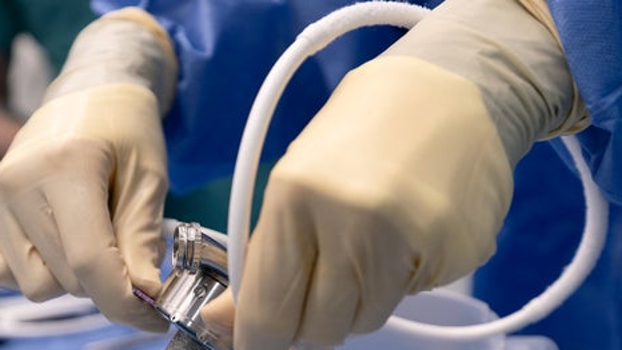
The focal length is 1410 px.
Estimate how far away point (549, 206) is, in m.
0.867
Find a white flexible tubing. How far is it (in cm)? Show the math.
Pixel: (258, 142)
Opposite edges: (260, 88), (575, 289)
Size in the image = √((575 − 260)² + (289 − 88)²) = 374 px
Physical size ≈ 15.1 cm
Depth = focal length × physical size ÷ size in the image = 1410 × 15.1 ÷ 374 = 56.9 cm
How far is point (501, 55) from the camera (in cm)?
59.4
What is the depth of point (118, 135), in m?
0.715
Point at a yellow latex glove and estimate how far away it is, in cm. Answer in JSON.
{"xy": [403, 170], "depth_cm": 55.4}
